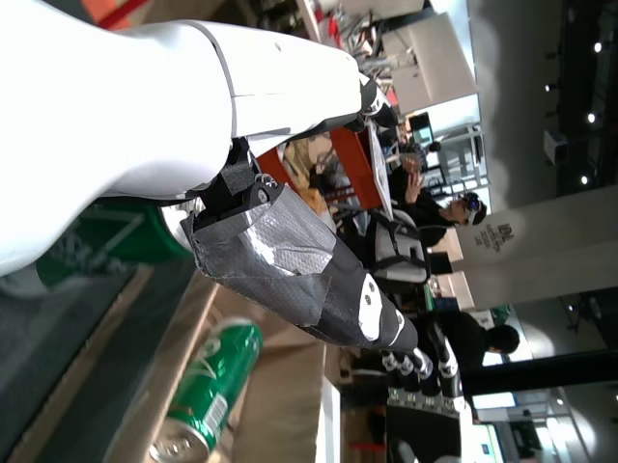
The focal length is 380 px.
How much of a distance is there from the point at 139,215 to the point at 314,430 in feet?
0.92

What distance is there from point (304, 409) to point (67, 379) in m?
0.22

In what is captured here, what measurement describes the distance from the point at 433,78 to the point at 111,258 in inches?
63.06

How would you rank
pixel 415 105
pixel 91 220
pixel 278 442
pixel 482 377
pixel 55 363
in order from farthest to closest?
1. pixel 415 105
2. pixel 482 377
3. pixel 278 442
4. pixel 55 363
5. pixel 91 220

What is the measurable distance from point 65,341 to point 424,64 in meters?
1.66

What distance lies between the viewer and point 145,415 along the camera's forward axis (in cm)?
20.0

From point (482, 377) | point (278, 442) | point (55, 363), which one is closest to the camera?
point (55, 363)

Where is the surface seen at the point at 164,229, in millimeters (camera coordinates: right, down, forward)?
(-75, -1, 187)

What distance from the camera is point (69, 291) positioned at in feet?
0.90

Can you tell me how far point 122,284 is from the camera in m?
0.32

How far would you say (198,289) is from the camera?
0.893 ft

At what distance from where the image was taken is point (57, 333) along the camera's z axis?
0.850ft

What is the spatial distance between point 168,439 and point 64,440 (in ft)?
0.28

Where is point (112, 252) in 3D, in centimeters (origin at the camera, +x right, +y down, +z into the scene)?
(-10.7, 1.1, 19.9)

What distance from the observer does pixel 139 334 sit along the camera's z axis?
0.841 ft

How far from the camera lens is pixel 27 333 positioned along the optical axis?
0.24 meters

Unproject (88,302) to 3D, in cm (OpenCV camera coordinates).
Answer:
(-17.2, 5.3, 28.7)

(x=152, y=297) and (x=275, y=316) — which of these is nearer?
(x=152, y=297)

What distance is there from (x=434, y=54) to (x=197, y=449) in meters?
1.69

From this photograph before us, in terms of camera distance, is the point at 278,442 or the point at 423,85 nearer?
the point at 278,442

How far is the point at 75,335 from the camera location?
0.27m

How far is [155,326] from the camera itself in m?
0.26

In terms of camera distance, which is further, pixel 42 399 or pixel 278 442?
pixel 278 442
